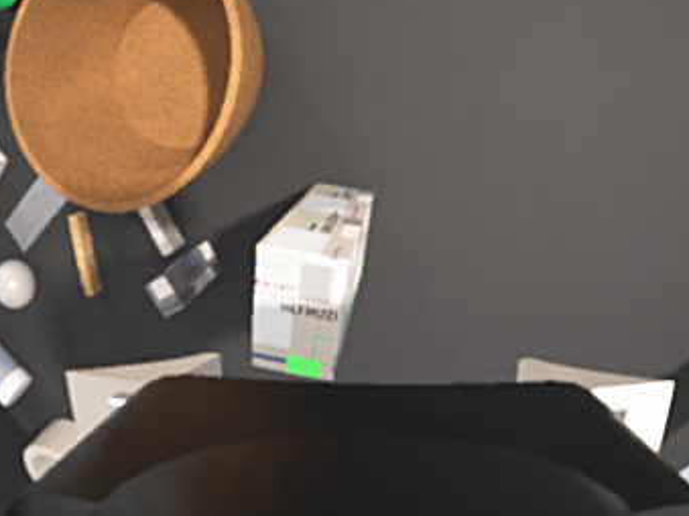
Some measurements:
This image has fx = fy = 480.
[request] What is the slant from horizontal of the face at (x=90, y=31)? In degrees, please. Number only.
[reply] 75
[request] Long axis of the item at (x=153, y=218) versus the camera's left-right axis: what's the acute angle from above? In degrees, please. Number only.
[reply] 63
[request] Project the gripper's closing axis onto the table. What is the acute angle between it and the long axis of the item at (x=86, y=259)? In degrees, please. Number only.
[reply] 87
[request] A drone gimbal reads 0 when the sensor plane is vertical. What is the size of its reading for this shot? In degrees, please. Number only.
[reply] 69
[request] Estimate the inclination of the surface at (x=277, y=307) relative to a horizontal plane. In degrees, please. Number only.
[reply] 0
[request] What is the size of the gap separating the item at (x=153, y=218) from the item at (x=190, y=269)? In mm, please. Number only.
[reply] 7
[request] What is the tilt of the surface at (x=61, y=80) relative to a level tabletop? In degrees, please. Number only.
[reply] 79
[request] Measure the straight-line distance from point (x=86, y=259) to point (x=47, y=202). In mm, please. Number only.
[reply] 59
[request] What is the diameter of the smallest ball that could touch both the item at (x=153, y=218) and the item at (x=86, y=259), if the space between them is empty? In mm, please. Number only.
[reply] 63
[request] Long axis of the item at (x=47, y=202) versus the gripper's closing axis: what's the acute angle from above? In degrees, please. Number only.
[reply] 36
